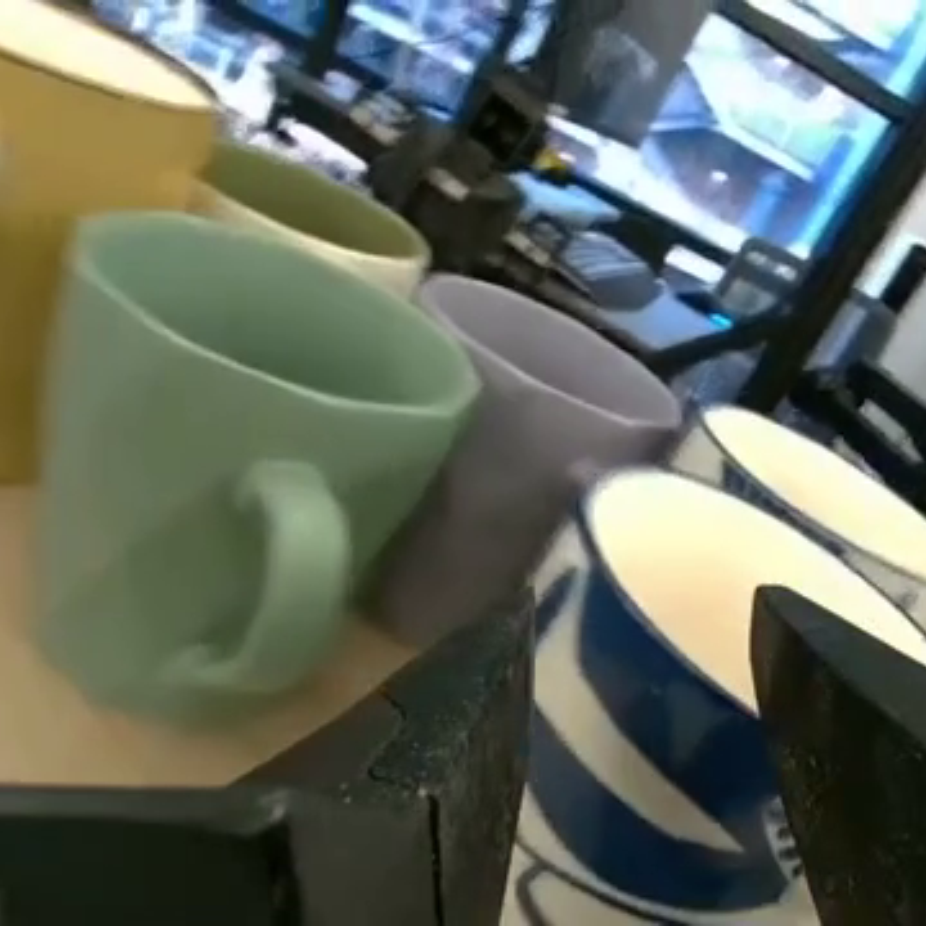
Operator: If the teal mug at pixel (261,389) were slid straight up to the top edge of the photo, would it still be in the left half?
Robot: yes
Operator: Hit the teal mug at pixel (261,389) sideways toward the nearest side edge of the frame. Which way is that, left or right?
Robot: left
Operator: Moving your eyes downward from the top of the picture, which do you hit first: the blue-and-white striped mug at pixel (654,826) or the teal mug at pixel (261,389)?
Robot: the teal mug
